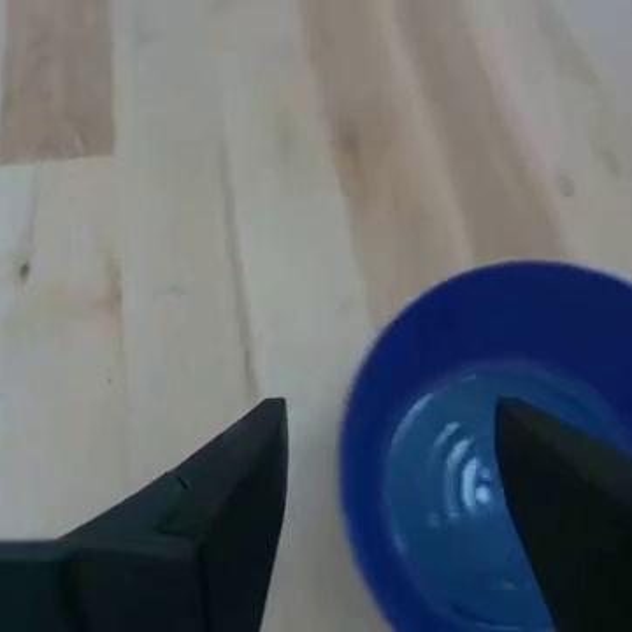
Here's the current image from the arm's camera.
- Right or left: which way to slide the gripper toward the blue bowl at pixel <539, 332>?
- Right
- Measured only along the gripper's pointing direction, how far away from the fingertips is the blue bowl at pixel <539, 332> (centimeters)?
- Roughly 6.0 cm
